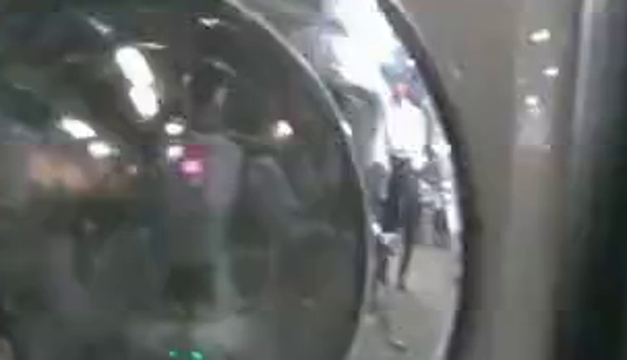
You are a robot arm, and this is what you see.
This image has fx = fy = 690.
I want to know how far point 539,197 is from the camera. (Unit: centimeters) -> 50.4 centimeters
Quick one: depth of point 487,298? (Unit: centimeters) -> 49.4 centimeters
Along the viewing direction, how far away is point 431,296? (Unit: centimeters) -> 48.9 centimeters
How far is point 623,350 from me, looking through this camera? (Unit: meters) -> 0.472 meters
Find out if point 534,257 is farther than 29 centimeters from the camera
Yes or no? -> Yes
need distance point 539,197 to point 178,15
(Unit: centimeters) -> 31.0 centimeters
